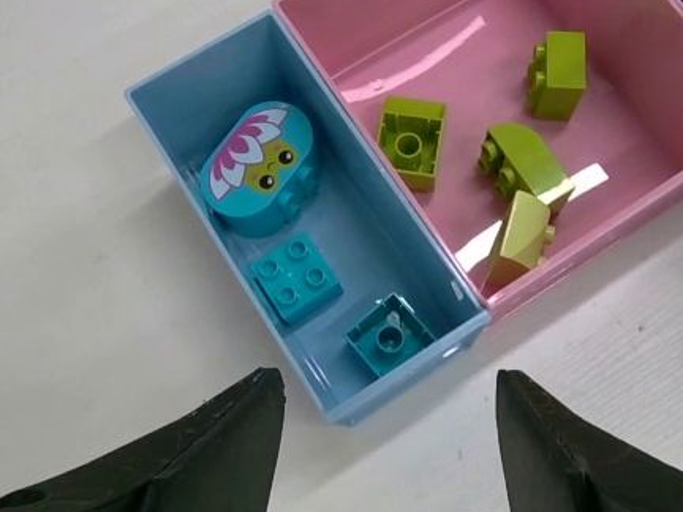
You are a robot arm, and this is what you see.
Which way does the wide pink bin near <438, 15> have to go in the picture to reach the light blue bin near <378, 247>? Up or down?
Down.

Assume the wide pink bin near <438, 15> stays where it is. Does the gripper need to move right to align with it? True or false?
True.

